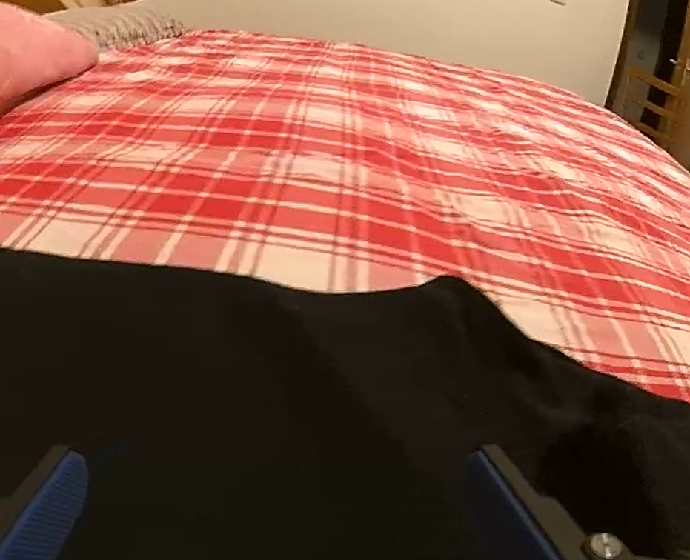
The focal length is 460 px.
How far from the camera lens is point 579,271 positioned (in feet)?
1.209

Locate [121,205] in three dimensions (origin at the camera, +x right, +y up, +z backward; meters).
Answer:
(-0.171, 0.061, -0.322)

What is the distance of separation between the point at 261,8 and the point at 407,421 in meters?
1.996

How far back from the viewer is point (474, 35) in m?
1.959

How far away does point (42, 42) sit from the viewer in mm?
524

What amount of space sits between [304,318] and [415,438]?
75 mm

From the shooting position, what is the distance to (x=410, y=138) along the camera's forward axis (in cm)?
56.1

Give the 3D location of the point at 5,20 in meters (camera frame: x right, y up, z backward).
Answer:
(-0.476, 0.411, -0.453)

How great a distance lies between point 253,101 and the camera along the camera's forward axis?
1.893ft

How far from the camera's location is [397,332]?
21.6cm

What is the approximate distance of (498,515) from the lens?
8.7 cm

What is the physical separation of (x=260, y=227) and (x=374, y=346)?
0.152 m

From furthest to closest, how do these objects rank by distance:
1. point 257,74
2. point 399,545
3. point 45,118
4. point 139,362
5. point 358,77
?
1. point 358,77
2. point 257,74
3. point 45,118
4. point 139,362
5. point 399,545

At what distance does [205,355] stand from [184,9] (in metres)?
1.939

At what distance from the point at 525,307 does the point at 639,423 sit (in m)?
0.121

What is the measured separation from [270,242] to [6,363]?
18.7cm

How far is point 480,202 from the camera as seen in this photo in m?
0.442

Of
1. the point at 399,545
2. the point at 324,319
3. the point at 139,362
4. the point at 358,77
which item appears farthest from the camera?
the point at 358,77

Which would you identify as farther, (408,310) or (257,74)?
(257,74)

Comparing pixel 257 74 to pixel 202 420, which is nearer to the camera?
pixel 202 420

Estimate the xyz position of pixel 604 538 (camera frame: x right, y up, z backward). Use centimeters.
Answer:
(5.2, -4.6, -6.6)

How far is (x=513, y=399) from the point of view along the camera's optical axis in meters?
0.208

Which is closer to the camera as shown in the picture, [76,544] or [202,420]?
[76,544]
